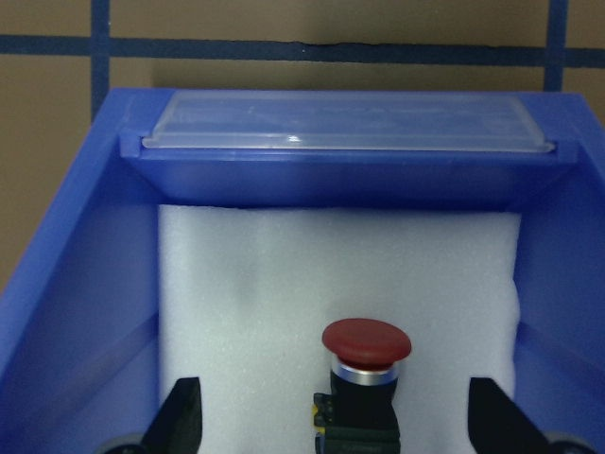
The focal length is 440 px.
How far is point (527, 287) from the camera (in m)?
0.200
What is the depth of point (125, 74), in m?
0.230
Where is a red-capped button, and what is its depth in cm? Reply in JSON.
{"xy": [369, 344], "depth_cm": 17.9}
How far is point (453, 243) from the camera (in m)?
0.206
